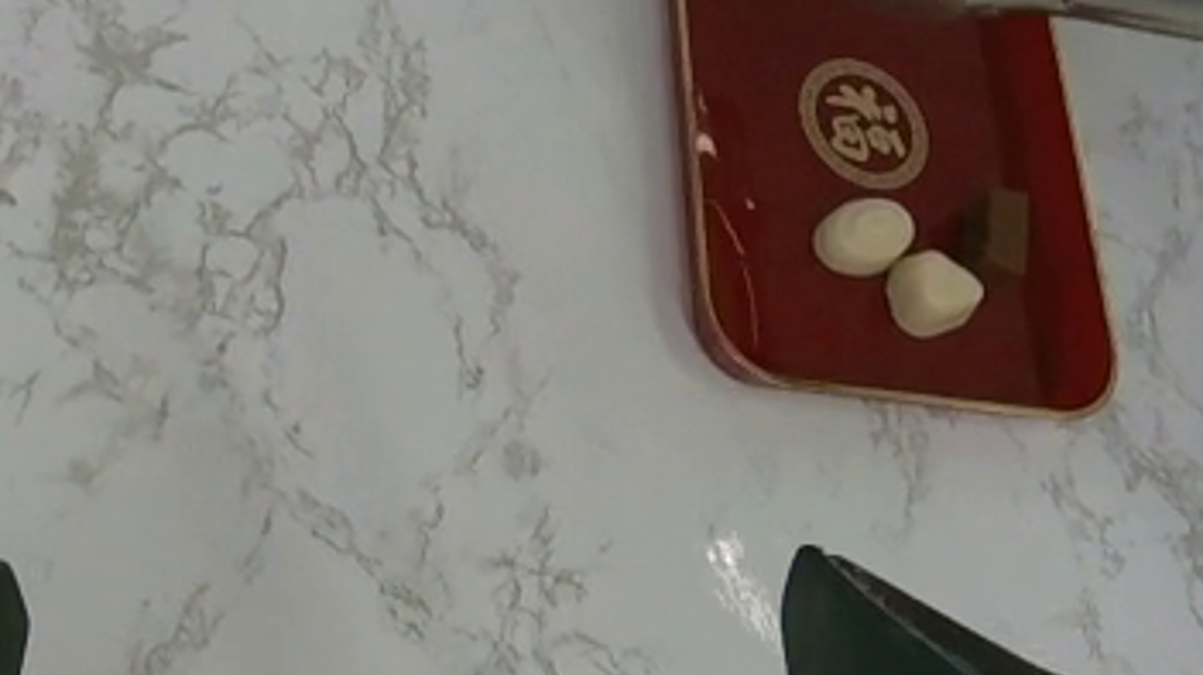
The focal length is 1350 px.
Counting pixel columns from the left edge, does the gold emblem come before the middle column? no
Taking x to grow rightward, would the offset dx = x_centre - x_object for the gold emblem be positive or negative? negative
